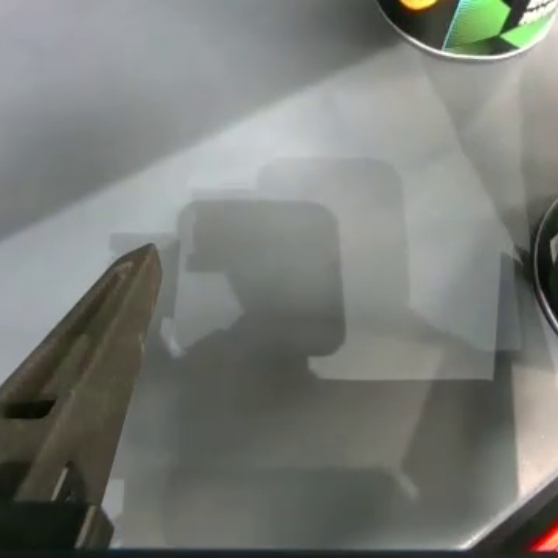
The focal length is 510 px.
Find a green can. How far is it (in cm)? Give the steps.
Position in the image: (475, 30)
Edge pixels: (397, 30), (547, 30)
Span in the image = 547 - 397 = 150 px
Physical span ≈ 5.2 cm
Depth = focal length × physical span / span in the image = 510 × 5.2 / 150 = 17.7 cm
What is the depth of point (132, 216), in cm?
15.3
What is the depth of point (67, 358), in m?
0.088
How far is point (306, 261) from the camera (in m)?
0.150
